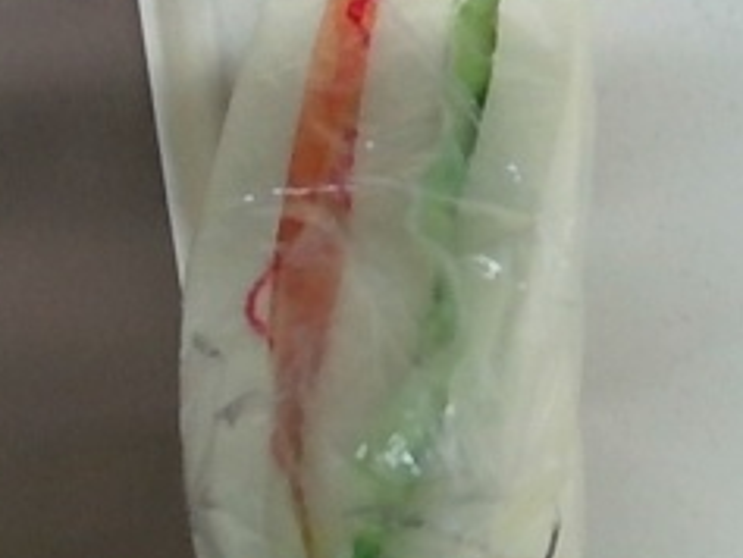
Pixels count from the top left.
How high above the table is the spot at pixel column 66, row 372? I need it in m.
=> 0.000 m
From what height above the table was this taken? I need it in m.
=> 0.234 m
